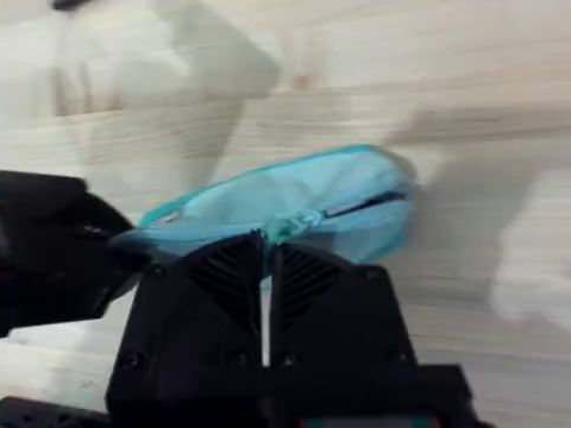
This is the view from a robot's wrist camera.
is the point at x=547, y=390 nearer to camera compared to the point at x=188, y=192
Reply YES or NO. YES
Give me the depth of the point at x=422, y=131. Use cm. 30.9 cm
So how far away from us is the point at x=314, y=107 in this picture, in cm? 32.8 cm
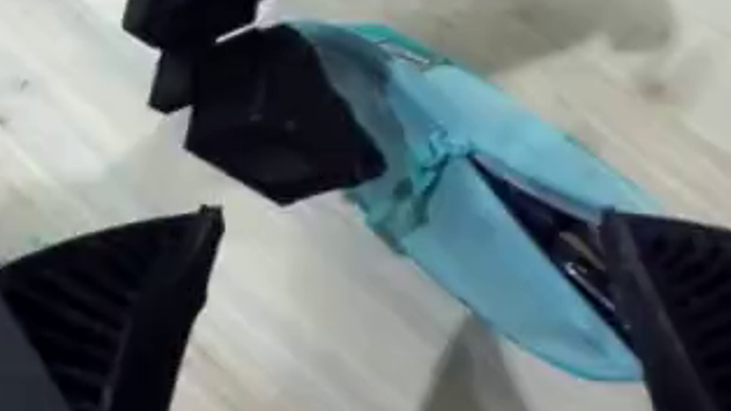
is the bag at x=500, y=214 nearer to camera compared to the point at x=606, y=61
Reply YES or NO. YES
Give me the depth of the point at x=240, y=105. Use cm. 28.2 cm
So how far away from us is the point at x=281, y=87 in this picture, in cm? 29.1 cm
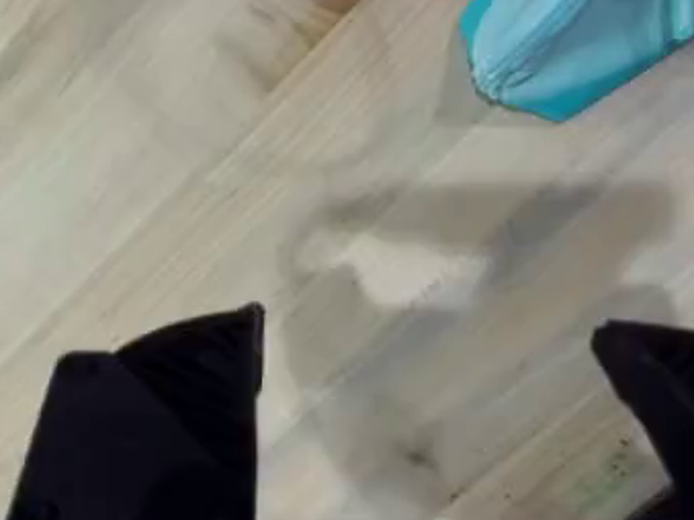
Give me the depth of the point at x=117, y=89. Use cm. 42.5 cm
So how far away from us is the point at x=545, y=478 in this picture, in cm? 40.1 cm
